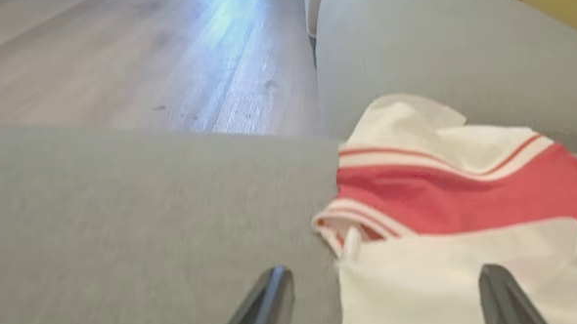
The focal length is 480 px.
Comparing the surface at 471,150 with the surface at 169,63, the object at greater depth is the surface at 169,63.
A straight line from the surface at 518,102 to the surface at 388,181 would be 362 millimetres long.
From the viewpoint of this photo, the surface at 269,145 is 339 millimetres away.
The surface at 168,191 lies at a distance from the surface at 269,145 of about 89 millimetres.
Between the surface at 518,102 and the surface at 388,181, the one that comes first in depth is the surface at 388,181.
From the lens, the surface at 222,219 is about 246 millimetres away.
